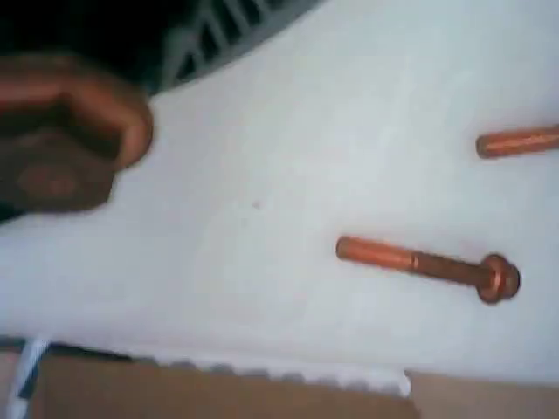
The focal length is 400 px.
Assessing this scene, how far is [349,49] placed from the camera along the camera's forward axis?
0.541ft

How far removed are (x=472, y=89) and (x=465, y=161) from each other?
0.106ft

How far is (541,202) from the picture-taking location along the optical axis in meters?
0.20

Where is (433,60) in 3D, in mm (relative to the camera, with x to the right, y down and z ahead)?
(67, -61, 169)

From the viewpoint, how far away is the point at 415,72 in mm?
169

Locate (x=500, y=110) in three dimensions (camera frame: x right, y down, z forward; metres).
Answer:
(0.102, -0.042, 0.180)

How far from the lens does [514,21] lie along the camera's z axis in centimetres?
16.8

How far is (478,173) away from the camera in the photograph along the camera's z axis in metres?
0.19

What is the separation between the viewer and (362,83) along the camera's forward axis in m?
0.17

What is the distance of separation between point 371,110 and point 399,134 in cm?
1.7

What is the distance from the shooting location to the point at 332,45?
0.16 meters

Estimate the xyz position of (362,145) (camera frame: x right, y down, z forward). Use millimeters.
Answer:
(39, -26, 177)

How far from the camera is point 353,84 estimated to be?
0.555 ft

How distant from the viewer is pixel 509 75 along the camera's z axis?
176mm

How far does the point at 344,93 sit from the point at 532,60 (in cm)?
8.5
